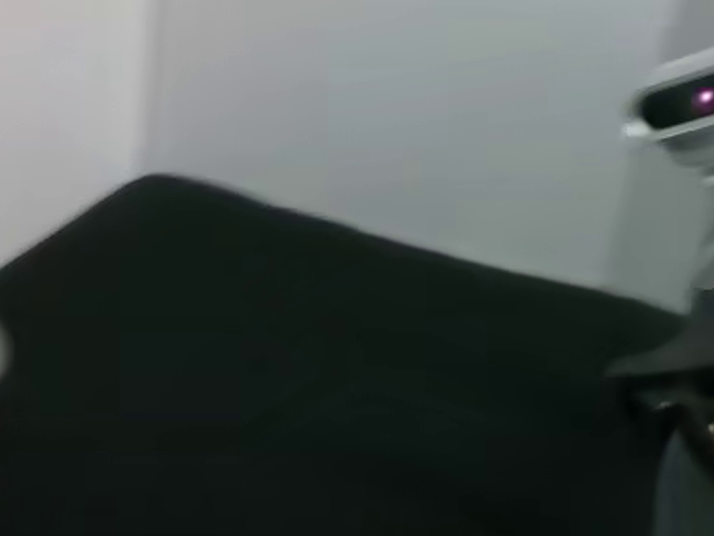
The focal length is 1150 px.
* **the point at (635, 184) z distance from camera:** 35.8 inches
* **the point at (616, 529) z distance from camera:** 23.5 inches
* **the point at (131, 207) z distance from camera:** 33.6 inches
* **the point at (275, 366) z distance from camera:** 27.0 inches
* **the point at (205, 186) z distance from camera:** 35.4 inches
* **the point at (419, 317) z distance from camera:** 30.6 inches
